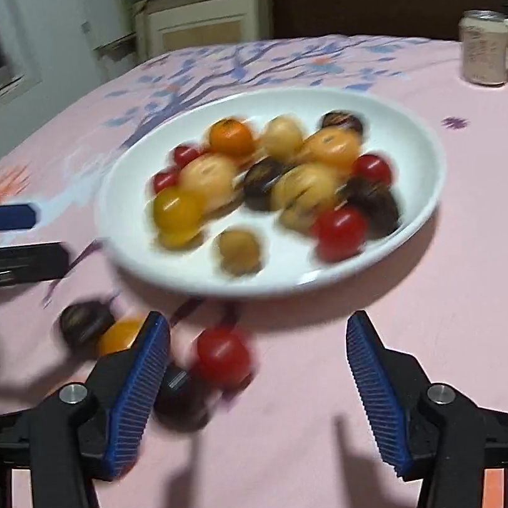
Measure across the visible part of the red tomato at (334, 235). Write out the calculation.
Physical span ≈ 2.9 cm
Endpoints: (317, 241), (367, 225)
Apparent span = √((367 - 317)² + (241 - 225)²) = 52 px
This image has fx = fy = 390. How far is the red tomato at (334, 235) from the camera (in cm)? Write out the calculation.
Distance from the camera = focal length × physical span / apparent span = 390 × 2.9 / 52 = 21.8 cm
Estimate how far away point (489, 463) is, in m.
0.06
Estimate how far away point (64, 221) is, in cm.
32.7
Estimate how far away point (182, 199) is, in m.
0.24
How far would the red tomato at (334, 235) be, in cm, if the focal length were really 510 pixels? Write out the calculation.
Distance from the camera = focal length × physical span / apparent span = 510 × 2.9 / 52 = 28.4 cm
